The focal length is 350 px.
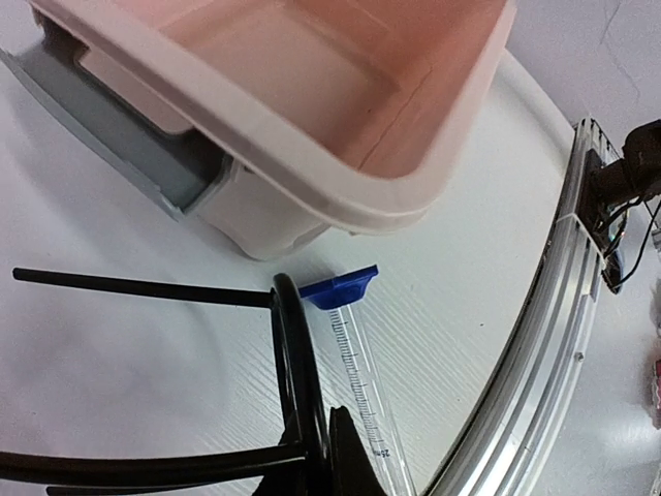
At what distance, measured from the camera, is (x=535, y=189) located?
370 mm

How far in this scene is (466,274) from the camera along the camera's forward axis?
0.283 meters

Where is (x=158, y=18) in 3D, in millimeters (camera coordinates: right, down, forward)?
(-117, -161, 200)

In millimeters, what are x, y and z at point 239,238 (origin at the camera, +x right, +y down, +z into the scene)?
(-49, -2, 209)

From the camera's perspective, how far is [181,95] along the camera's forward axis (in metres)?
0.083

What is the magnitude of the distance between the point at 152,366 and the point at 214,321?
0.047m

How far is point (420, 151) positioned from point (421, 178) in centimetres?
1.8

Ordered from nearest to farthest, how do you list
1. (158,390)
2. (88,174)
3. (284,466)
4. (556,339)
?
1. (284,466)
2. (158,390)
3. (88,174)
4. (556,339)

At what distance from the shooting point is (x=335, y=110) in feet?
0.948

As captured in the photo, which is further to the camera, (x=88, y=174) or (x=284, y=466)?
(x=88, y=174)

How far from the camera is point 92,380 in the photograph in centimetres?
16.3

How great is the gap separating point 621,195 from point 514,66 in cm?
27.0

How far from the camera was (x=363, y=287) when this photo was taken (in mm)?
200

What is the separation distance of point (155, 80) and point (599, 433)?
514 millimetres

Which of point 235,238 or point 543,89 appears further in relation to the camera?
point 543,89

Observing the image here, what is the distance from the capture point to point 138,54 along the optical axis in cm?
8.0

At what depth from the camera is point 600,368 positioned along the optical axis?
31.5 cm

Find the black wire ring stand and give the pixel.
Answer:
[291,362]
